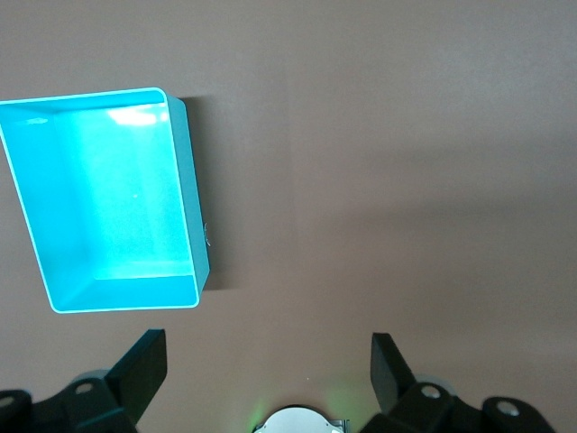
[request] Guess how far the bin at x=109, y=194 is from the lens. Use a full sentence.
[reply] The bin at x=109, y=194 has a depth from the camera of 59.9 cm.
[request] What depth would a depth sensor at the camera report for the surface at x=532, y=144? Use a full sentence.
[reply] The estimated depth of the surface at x=532, y=144 from the camera is 55.0 cm.
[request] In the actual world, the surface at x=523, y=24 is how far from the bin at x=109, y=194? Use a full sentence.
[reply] In the real scene, the surface at x=523, y=24 and the bin at x=109, y=194 are separated by 70.1 cm, point to point.
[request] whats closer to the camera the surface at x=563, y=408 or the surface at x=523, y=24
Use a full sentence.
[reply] Checking the surface at x=563, y=408 against the surface at x=523, y=24, the one with less depth is the surface at x=523, y=24.
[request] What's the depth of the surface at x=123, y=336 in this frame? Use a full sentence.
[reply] The surface at x=123, y=336 lies at roughly 67.5 cm from the camera.
